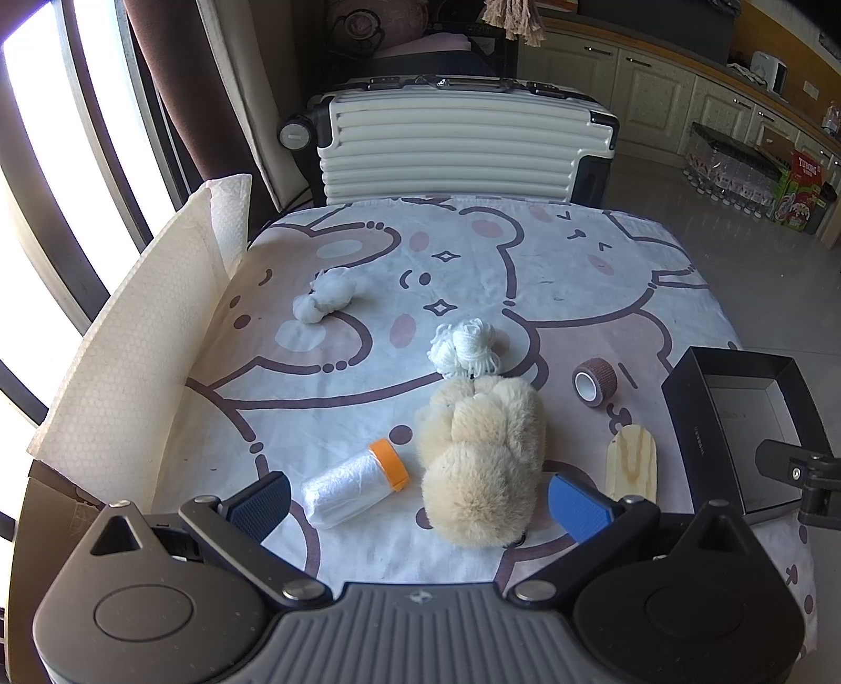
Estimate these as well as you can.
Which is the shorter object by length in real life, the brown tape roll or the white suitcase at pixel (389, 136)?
The brown tape roll

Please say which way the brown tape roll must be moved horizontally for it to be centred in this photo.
Left

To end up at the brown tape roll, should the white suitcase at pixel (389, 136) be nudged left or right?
Right

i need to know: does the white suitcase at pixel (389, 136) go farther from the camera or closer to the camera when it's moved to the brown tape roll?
Closer

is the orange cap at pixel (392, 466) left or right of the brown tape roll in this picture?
Left

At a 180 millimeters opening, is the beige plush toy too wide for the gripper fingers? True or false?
False

